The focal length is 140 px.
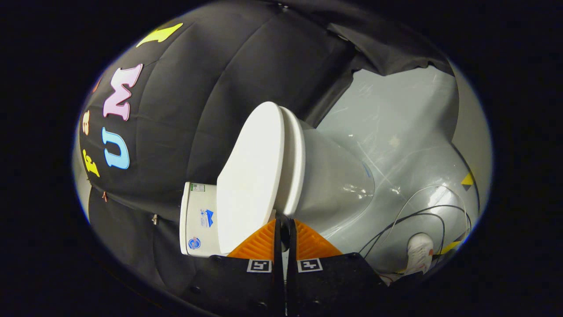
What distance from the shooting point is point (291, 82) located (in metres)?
0.61

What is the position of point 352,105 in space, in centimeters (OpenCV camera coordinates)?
(35.7, -34.7, 63.8)

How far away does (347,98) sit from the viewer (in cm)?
67.8

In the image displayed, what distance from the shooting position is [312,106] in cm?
76.9

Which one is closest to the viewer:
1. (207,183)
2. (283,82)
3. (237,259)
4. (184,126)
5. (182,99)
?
(237,259)

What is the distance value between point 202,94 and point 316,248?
677 mm

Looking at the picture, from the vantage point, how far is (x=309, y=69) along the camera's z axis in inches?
23.35

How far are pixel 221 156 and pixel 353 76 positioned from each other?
3.270 ft

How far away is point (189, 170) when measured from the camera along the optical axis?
661 millimetres

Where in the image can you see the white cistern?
(198, 220)

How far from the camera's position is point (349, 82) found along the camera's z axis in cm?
68.9

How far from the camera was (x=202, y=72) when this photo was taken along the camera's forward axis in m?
0.40

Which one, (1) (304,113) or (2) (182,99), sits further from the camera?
(1) (304,113)

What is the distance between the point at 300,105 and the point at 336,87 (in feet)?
0.93

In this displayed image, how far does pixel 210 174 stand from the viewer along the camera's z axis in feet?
2.45

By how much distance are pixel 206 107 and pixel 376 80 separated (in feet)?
2.92

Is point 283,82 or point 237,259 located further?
point 283,82

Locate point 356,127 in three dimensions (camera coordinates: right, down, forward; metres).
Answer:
(0.331, -0.179, 0.581)
